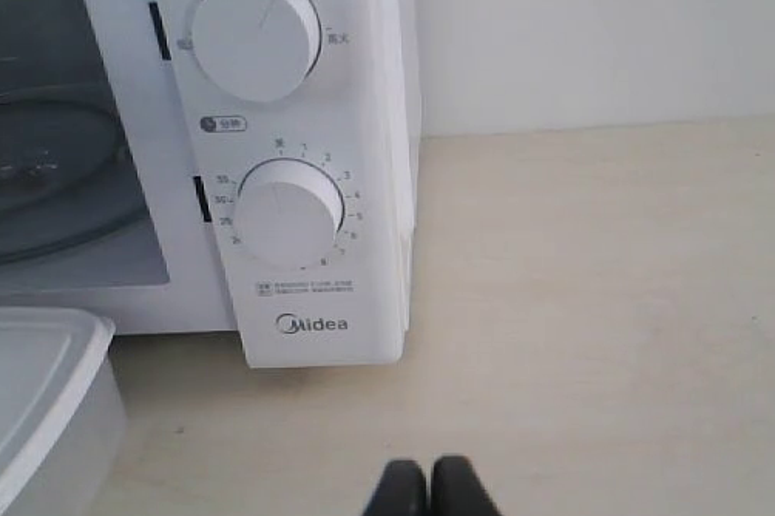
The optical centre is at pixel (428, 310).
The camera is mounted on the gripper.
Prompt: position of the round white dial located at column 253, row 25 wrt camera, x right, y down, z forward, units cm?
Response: (-6.3, -10.2, 27.7)

